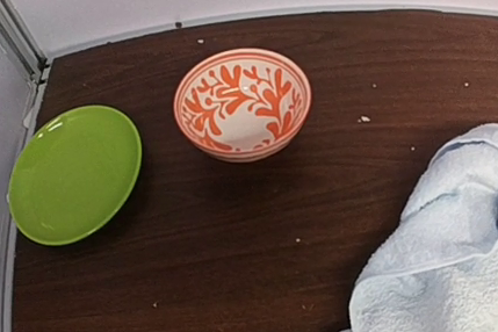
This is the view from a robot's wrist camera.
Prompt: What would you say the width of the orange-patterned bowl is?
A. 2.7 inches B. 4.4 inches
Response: B.

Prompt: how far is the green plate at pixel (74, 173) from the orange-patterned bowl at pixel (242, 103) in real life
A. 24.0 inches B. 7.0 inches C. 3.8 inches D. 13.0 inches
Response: B.

